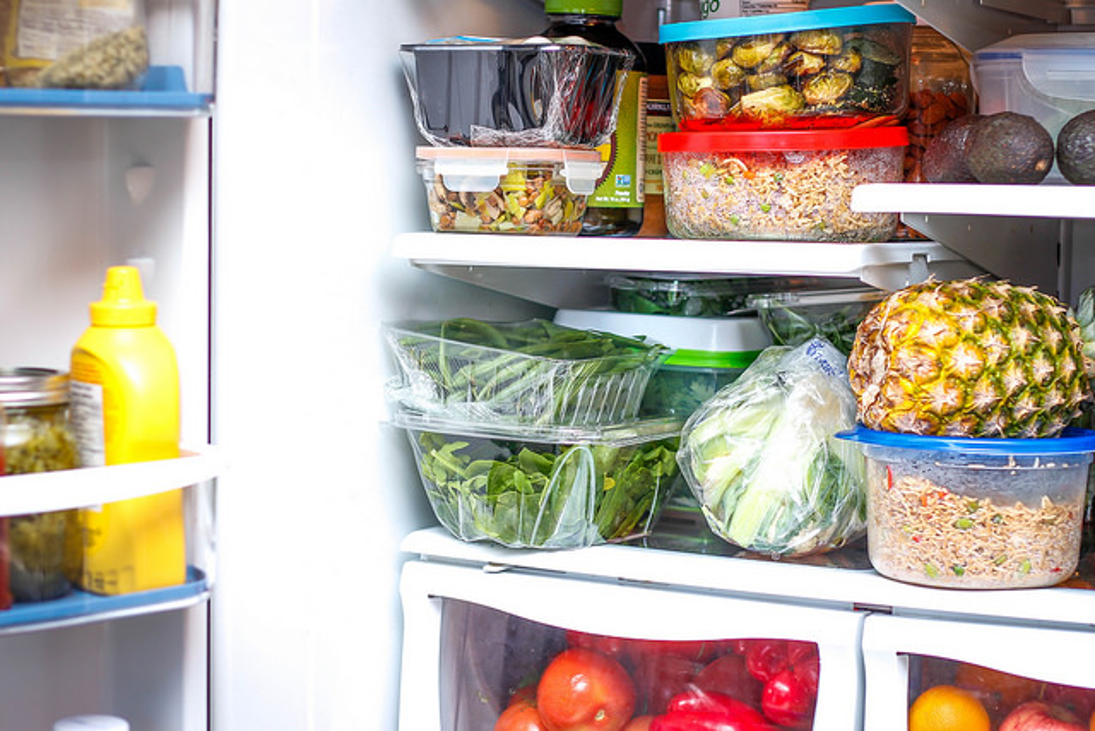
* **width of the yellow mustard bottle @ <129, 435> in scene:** 0.06 metres
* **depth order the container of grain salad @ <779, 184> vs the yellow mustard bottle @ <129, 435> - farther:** The container of grain salad
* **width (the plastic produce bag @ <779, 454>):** 0.13 metres
